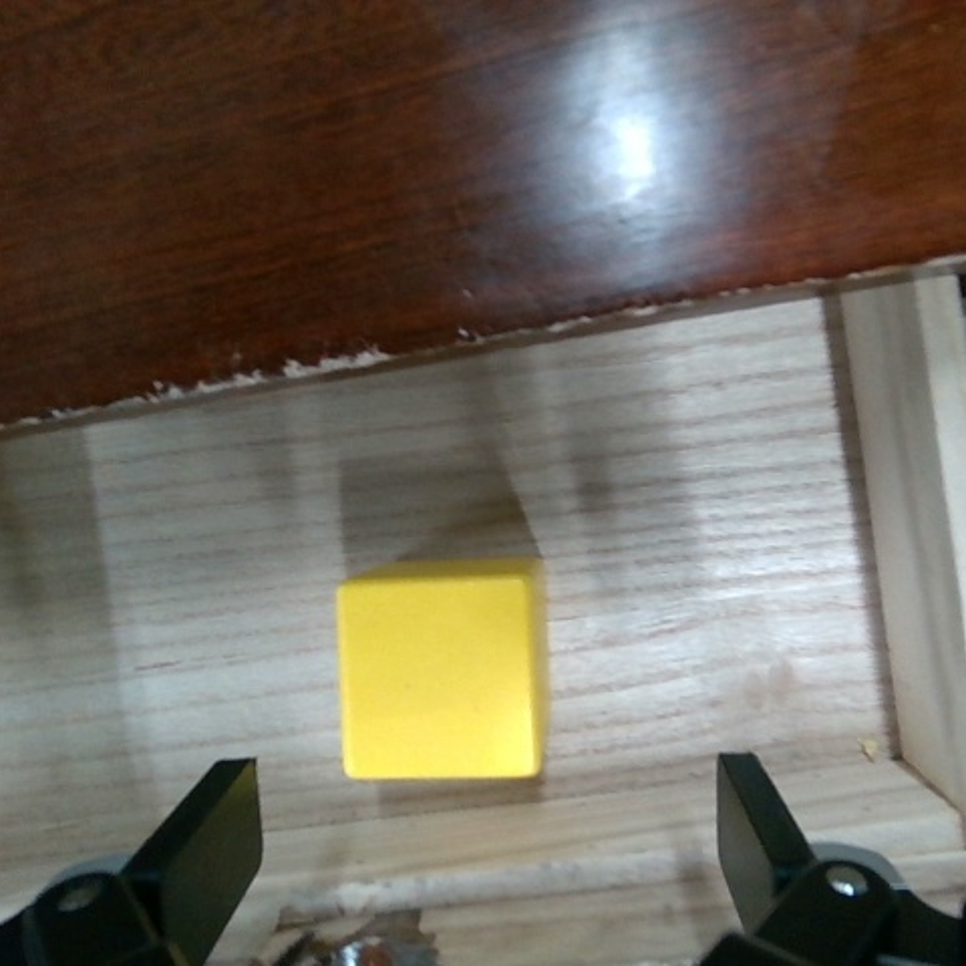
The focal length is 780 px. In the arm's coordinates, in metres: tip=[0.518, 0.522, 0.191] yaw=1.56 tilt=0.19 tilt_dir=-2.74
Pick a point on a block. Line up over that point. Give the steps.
Block: pixel (441, 671)
Going straight down, the gripper lands at: (502, 738)
Gap right in the picture: about -0.014 m
Gap up in the picture: about 0.017 m
Picture right, in the arm's axes = (cos(yaw), sin(yaw)) = (cos(1.56), sin(1.56)) = (0.011, 1.000)
Picture up, in the arm's axes = (-sin(yaw), cos(yaw)) = (-1.000, 0.011)
Move = gap right * picture right + gap up * picture up = -0.014 * (0.011, 1.000) + 0.017 * (-1.000, 0.011) = (-0.017, -0.014) m
Target = tip + move = (0.518, 0.522) + (-0.017, -0.014) = (0.501, 0.508) m
Distance to move = sqrt((-0.017)^2 + (-0.014)^2) = 0.022 m
Lined up to begin with (within 0.02 m)? 0.022 >= 0.02, so no
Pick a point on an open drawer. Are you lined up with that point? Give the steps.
Open drawer: pixel (739, 504)
Going straight down, the gripper lands at: (502, 738)
Gap right in the picture: about 0.067 m
Gap up in the picture: about 0.058 m
Picture right, in the arm's axes = (cos(yaw), sin(yaw)) = (cos(1.56), sin(1.56)) = (0.011, 1.000)
Picture up, in the arm's axes = (-sin(yaw), cos(yaw)) = (-1.000, 0.011)
Move = gap right * picture right + gap up * picture up = 0.067 * (0.011, 1.000) + 0.058 * (-1.000, 0.011) = (-0.057, 0.068) m
Target = tip + move = (0.518, 0.522) + (-0.057, 0.068) = (0.461, 0.590) m
Distance to move = sqrt((-0.057)^2 + 0.068^2) = 0.089 m
Lined up (within 0.02 m)? 0.089 >= 0.02, so no
